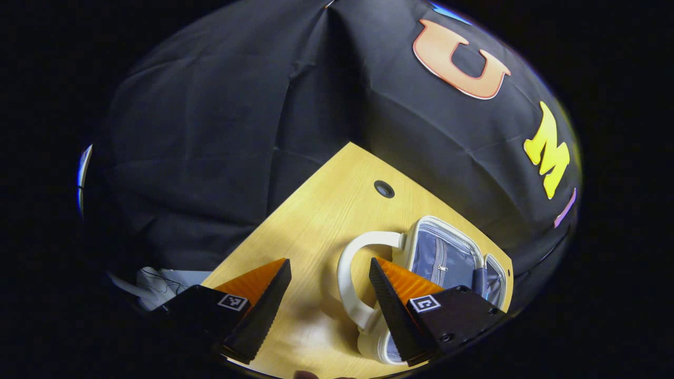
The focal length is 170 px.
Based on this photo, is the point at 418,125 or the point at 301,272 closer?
the point at 301,272

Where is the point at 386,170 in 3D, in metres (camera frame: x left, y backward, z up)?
(-0.137, -0.432, 0.067)

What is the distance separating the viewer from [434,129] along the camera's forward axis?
0.35 m

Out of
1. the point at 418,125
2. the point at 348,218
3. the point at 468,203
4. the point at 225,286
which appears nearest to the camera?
the point at 225,286

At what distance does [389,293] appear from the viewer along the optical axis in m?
0.09

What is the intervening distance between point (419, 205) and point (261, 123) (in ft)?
1.59

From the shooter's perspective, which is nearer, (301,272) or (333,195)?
(301,272)

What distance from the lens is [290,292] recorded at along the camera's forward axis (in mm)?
143

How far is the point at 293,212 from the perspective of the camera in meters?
0.22

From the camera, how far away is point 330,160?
35.1cm

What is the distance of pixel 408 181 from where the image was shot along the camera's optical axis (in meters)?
0.44

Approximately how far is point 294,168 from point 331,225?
392 mm

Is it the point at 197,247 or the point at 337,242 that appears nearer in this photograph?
the point at 337,242

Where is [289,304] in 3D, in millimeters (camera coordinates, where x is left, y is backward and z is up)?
(47, -132, -131)

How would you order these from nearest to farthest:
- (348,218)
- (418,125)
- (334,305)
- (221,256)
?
(334,305)
(348,218)
(418,125)
(221,256)

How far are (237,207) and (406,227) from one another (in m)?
0.61

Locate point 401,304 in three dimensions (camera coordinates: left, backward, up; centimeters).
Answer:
(-3.7, -6.9, -7.1)

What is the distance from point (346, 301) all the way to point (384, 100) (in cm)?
45.0

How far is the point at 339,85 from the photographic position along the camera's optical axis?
1.192ft

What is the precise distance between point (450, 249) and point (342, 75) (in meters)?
0.51

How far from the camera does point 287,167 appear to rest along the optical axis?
22.23 inches

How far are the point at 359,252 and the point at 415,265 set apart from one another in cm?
7.9

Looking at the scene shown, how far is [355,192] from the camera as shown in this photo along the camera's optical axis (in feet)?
1.01
